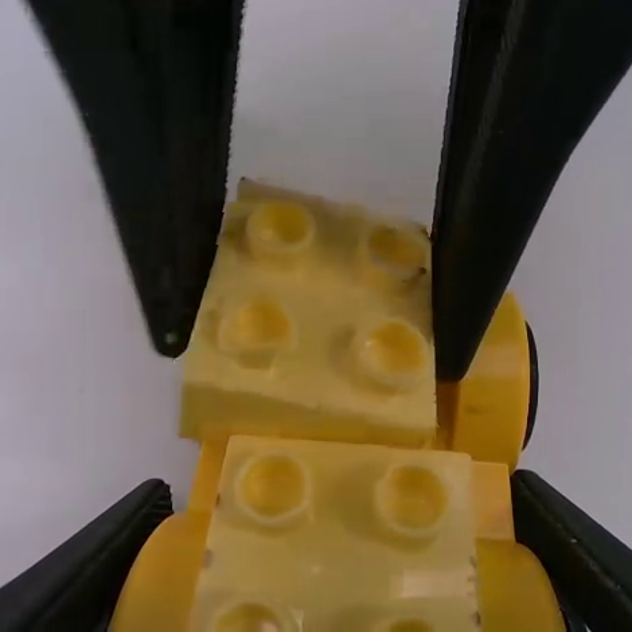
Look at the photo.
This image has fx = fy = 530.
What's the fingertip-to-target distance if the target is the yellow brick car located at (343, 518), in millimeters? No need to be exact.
roughly 34 mm

